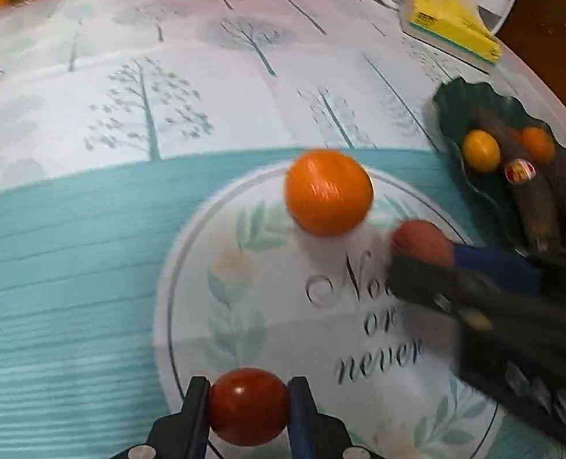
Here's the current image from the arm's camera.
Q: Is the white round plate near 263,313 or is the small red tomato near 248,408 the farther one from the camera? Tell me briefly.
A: I'd go with the white round plate.
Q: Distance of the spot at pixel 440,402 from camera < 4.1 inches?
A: No
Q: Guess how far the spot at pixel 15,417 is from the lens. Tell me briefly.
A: Looks like 4.1 inches.
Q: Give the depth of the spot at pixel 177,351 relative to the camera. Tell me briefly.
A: I'd say 5.5 inches.
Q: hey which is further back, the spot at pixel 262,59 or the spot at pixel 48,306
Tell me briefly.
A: The spot at pixel 262,59 is farther.
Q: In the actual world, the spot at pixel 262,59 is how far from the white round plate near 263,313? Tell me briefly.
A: roughly 8.7 inches
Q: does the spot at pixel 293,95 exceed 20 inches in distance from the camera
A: No
